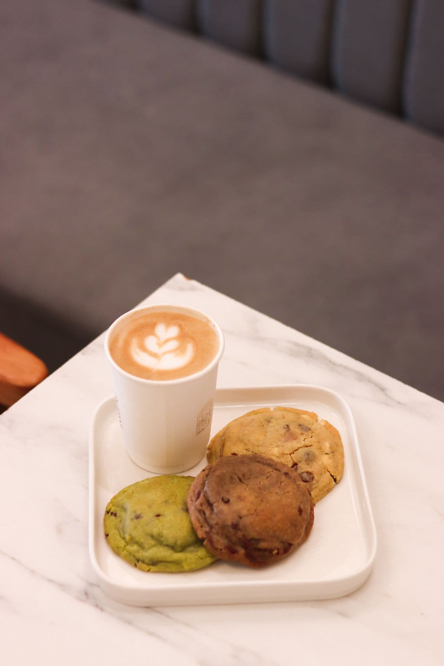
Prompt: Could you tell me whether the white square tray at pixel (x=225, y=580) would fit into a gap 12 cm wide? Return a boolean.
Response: false

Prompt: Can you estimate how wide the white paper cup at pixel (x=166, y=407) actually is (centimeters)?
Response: Looks like 6.7 cm.

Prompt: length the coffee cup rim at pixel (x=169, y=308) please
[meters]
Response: About 0.087 m.

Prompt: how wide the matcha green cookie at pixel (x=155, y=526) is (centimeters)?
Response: 7.4 cm wide.

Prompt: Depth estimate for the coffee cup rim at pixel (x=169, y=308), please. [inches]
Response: Somewhere near 29.8 in.

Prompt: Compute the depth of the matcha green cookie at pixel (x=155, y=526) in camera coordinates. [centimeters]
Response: Somewhere near 69.0 cm.

